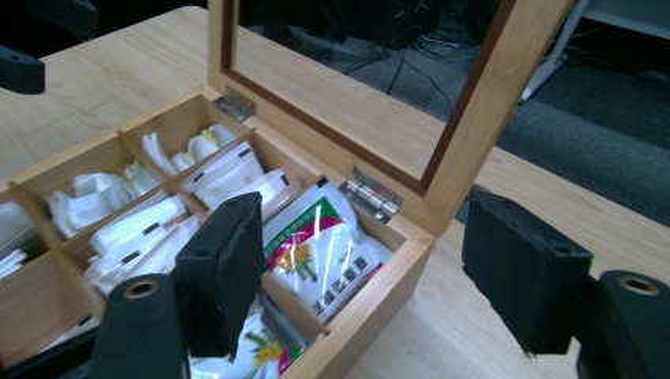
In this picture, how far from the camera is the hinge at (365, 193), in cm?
The hinge at (365, 193) sits about 21.3 centimeters away.

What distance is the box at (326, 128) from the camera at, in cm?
Approximately 23.0 centimeters.

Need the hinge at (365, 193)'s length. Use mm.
close to 37 millimeters

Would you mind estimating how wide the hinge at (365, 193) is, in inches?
It's about 0.7 inches across.

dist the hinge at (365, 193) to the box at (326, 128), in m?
About 0.052 meters apart.

